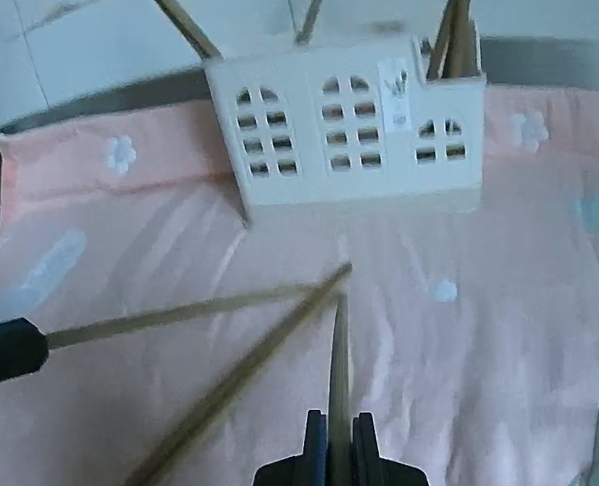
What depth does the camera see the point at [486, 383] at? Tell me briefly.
It's 8.6 inches away.
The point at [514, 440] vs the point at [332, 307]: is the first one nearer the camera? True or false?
True
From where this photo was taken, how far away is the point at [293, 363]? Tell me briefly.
About 10.2 inches from the camera.
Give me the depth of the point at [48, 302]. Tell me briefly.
It's 14.4 inches away.
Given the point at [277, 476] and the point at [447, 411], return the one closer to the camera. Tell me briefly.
The point at [277, 476], by the look of it.
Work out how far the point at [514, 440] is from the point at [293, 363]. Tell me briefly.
Estimated: 5.0 inches.
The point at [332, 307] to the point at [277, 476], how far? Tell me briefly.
Close to 8.0 inches.
